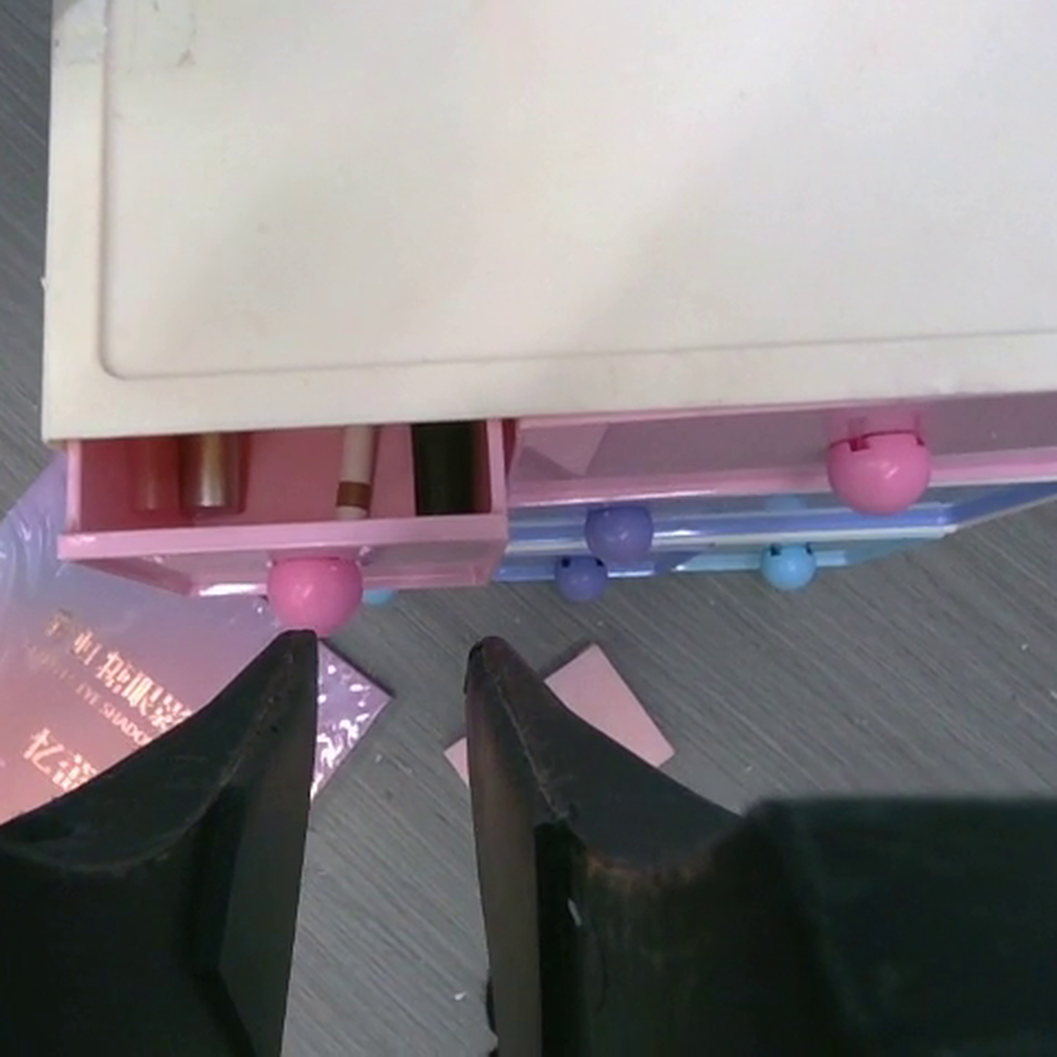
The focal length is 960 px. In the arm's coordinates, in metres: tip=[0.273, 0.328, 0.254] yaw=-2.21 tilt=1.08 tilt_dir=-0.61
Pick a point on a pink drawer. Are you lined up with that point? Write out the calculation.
Pink drawer: at (172, 549)
Spot straight below the gripper: (426, 707)
Gap right in the picture ≈ -0.036 m
Gap up in the picture ≈ 0.018 m
Picture right, in the arm's axes = (cos(yaw), sin(yaw)) = (cos(-2.21), sin(-2.21)) = (-0.597, -0.803)
Picture up, in the arm's axes = (-sin(yaw), cos(yaw)) = (0.803, -0.597)
Move = gap right × picture right + gap up × picture up = -0.036 × (-0.597, -0.803) + 0.018 × (0.803, -0.597) = (0.036, 0.018) m
New position = tip + move = (0.273, 0.328) + (0.036, 0.018) = (0.309, 0.346) m
Length of the move = √(0.036² + 0.018²) = 0.040 m
Lined up (within 0.02 m)? 0.040 ≥ 0.02, so no
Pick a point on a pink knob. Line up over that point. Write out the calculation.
Pink knob: at (879, 467)
Spot straight below the gripper: (426, 707)
Gap right in the picture ≈ 0.093 m
Gap up in the picture ≈ 0.038 m
Picture right, in the arm's axes = (cos(yaw), sin(yaw)) = (cos(-2.21), sin(-2.21)) = (-0.597, -0.803)
Picture up, in the arm's axes = (-sin(yaw), cos(yaw)) = (0.803, -0.597)
Move = gap right × picture right + gap up × picture up = 0.093 × (-0.597, -0.803) + 0.038 × (0.803, -0.597) = (-0.025, -0.097) m
New position = tip + move = (0.273, 0.328) + (-0.025, -0.097) = (0.248, 0.231) m
Length of the move = √((-0.025)² + (-0.097)²) = 0.100 m
Lined up before moving (within 0.02 m)? 0.100 ≥ 0.02, so no
